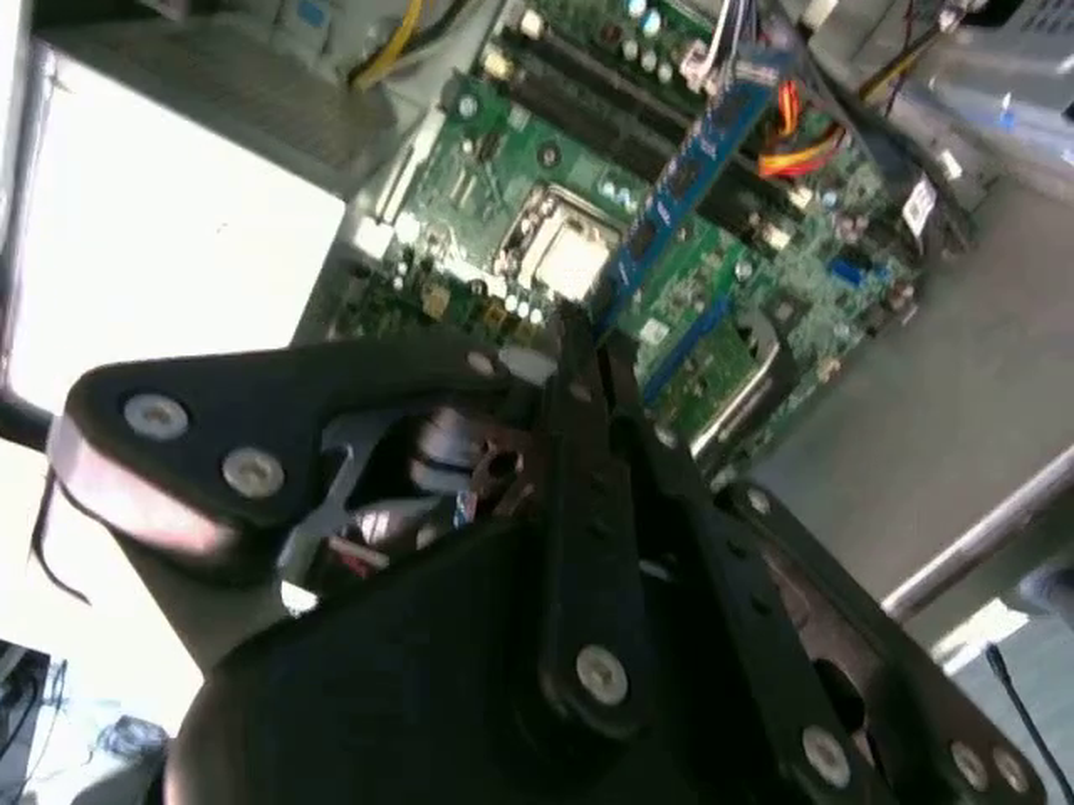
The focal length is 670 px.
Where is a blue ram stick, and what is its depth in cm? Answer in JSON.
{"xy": [732, 113], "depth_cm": 14.3}
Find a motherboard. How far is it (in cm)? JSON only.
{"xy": [573, 109], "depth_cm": 29.5}
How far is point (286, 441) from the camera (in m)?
0.078
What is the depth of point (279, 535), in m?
0.069
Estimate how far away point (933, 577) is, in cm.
23.8
